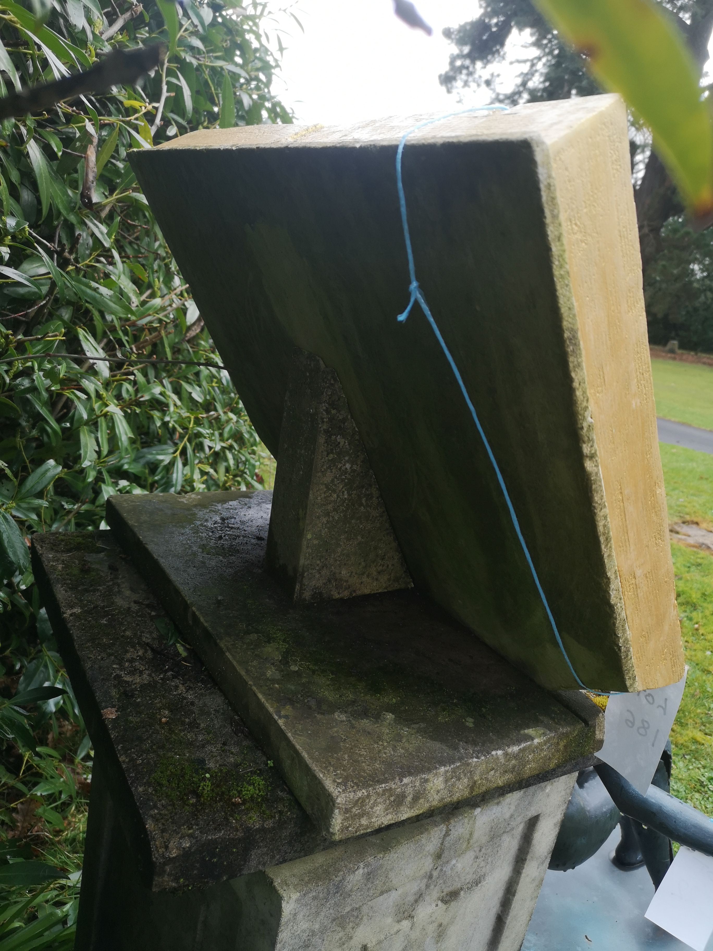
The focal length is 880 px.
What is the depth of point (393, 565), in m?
0.879
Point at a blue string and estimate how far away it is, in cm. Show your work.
Position in the image: (458, 377)
Edges: (401, 139), (582, 686)
Span in pixels = sqrt((582 - 401)**2 + (686 - 139)**2) = 576 px
True span ~ 38.0 cm
Distance from the camera = focal length * true span / span in pixels = 880 * 38.0 / 576 = 58.1 cm
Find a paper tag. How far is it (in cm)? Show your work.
Position in the image: (639, 730)
Edges: (621, 773), (686, 668)
Span in pixels = sqrt((686 - 621)**2 + (773 - 668)**2) = 123 px
True span ~ 10.8 cm
Distance from the camera = focal length * true span / span in pixels = 880 * 10.8 / 123 = 77.3 cm
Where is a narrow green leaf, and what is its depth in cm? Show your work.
Position in the image: (40, 174)
Edges: (33, 139), (45, 216)
Span in pixels = sqrt((45 - 33)**2 + (216 - 139)**2) = 78 px
True span ~ 8.8 cm
Distance from the camera = focal length * true span / span in pixels = 880 * 8.8 / 78 = 99.3 cm
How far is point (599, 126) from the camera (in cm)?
49.8
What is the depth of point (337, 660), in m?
0.743
